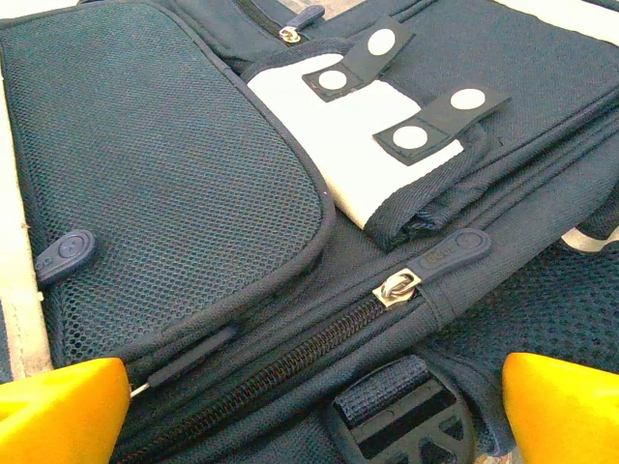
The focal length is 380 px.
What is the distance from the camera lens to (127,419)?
0.10 m

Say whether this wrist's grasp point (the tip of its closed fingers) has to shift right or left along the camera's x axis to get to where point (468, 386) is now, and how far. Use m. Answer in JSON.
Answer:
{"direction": "right", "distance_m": 0.040}

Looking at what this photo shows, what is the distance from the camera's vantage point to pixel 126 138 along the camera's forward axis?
6.19 inches

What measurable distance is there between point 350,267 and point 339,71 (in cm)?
11.5

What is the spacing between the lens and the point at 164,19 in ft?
0.72

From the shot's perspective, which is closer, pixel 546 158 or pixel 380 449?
pixel 380 449

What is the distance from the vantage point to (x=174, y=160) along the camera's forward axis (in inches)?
5.85

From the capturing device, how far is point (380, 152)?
157 millimetres

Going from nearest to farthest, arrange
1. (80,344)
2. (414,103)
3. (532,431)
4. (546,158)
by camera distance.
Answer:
(532,431), (80,344), (546,158), (414,103)

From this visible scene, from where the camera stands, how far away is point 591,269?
119 mm

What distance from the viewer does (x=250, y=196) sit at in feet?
0.44

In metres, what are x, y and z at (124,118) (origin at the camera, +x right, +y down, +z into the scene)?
(-0.082, -0.050, 0.165)

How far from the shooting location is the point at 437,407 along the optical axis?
0.10 metres

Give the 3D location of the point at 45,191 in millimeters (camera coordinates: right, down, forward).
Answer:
(-98, -15, 138)

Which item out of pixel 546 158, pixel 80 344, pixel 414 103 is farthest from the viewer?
pixel 414 103

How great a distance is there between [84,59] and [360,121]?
0.485 ft

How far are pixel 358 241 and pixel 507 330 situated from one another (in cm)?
5.7

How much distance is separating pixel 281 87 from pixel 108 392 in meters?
0.15

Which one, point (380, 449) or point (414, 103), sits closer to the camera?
point (380, 449)

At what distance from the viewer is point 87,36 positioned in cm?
20.8

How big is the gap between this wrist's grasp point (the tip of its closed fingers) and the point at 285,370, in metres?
0.02

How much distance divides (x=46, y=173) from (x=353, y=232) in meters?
0.12

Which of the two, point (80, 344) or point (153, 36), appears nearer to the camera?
point (80, 344)

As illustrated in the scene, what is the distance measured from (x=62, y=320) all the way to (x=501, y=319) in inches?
5.08

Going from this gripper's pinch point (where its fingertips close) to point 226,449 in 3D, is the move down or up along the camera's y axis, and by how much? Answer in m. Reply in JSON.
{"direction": "down", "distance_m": 0.022}

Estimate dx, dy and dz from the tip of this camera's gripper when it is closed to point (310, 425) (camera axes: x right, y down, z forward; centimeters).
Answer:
(-0.1, 1.8, 1.0)

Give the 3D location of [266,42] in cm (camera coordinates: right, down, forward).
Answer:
(-2.6, -11.3, 22.3)
